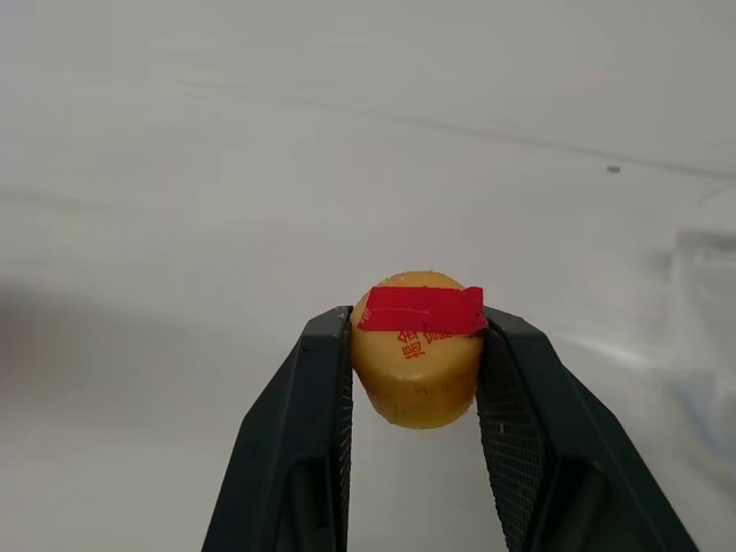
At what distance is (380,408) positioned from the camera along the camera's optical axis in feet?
0.287

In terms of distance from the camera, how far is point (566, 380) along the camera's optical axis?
68 millimetres

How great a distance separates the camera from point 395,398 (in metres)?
0.083

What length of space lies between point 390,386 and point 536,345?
0.026 m

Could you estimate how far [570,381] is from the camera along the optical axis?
68mm

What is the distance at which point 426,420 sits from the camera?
8.5 centimetres

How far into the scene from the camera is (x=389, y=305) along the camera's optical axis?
88 millimetres

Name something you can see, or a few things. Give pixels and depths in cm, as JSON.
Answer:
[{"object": "cap", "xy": [416, 346], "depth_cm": 8.3}]

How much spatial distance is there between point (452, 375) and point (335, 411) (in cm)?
2.6

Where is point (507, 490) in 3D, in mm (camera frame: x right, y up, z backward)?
(24, -35, -72)

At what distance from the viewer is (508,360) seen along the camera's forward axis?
7.3cm

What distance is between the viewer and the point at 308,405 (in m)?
0.065

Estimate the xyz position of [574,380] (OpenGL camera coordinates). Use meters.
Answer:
(0.033, -0.016, -0.069)

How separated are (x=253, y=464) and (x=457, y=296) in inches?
1.88
